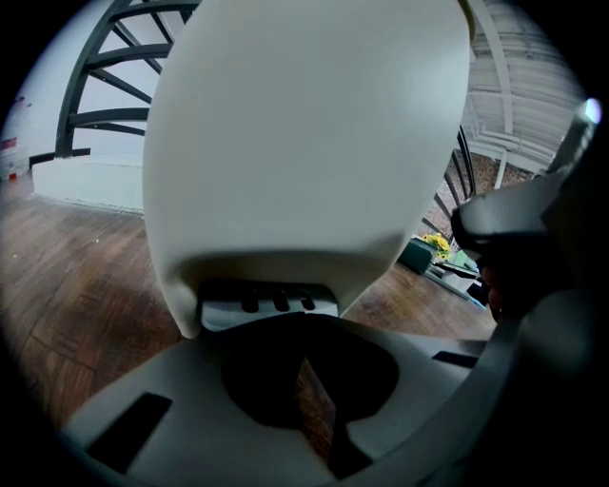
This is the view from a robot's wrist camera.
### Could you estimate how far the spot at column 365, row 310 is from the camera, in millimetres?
241 mm

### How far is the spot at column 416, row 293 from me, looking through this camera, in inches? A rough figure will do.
14 in

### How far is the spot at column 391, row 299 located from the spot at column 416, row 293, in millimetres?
153 mm

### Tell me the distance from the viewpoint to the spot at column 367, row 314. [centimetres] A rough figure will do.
23 cm

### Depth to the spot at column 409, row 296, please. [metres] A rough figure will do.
0.34 m

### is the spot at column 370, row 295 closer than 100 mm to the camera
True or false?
false

